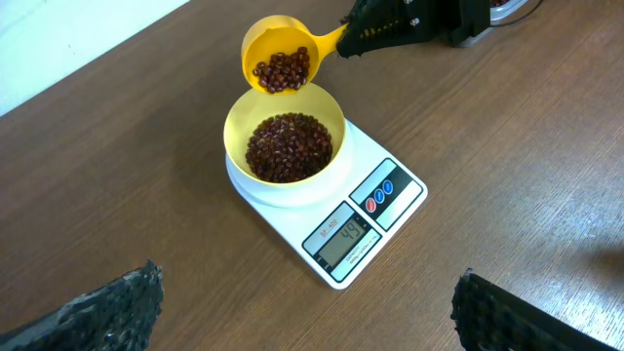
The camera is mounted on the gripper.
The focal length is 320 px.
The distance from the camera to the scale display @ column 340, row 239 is 33 cm.
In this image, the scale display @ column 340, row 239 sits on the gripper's right.
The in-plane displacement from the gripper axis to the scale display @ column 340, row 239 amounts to 3 cm to the right and 13 cm down.
